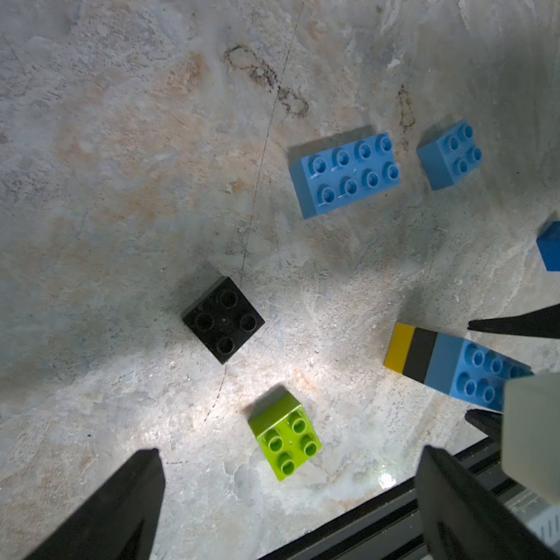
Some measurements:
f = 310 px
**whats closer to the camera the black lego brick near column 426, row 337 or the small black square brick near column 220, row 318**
It's the small black square brick.

